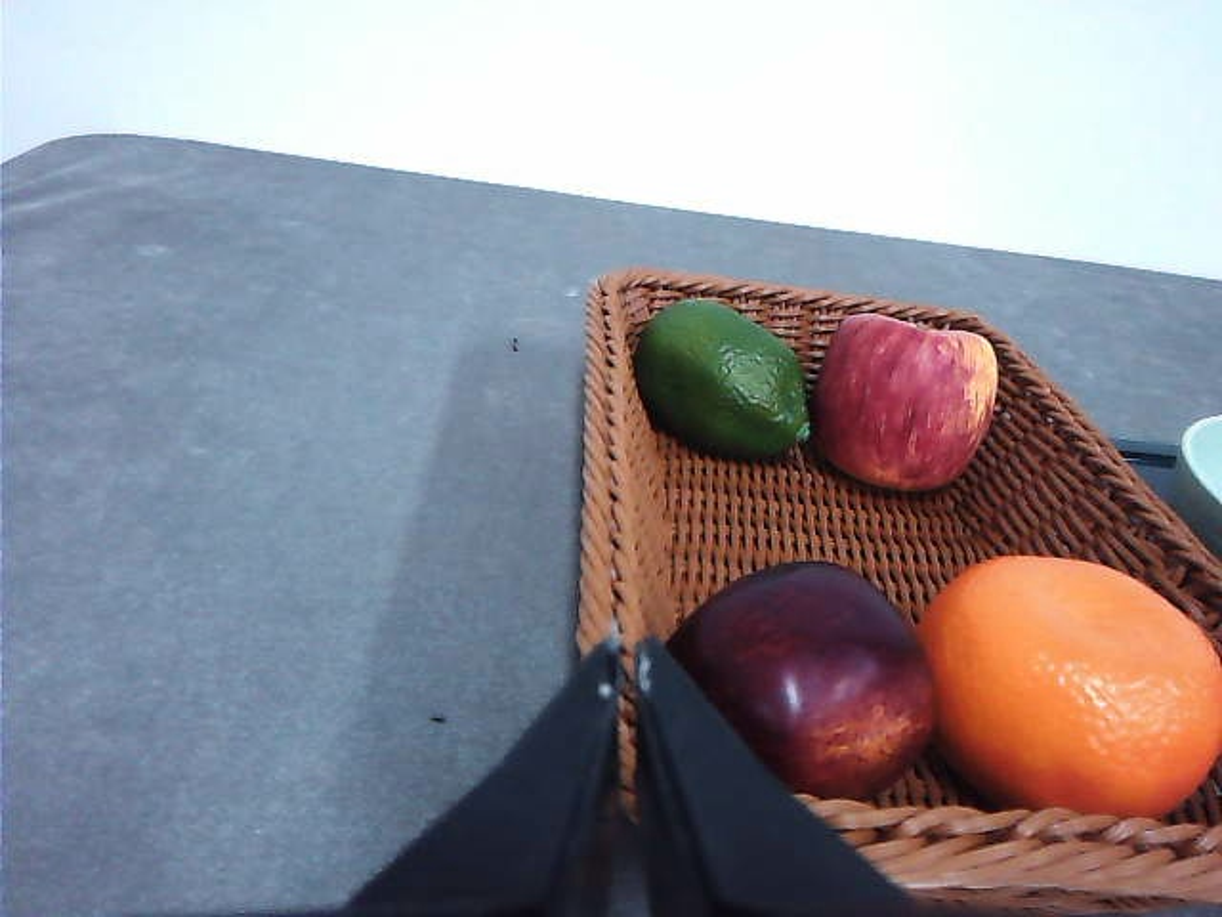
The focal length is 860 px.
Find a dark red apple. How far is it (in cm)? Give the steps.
Pixel: (818, 673)
Endpoints: (733, 583), (906, 766)
Size in the image = sqrt((906 - 733)^2 + (766 - 583)^2) = 252 px
Real size ≈ 5.9 cm
Distance from the camera = focal length * real size / size in the image = 860 * 5.9 / 252 = 20.1 cm
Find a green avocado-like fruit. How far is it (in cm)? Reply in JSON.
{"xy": [720, 375], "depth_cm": 35.0}
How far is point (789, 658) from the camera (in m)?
0.202
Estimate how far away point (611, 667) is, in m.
0.116
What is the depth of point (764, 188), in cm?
71.7
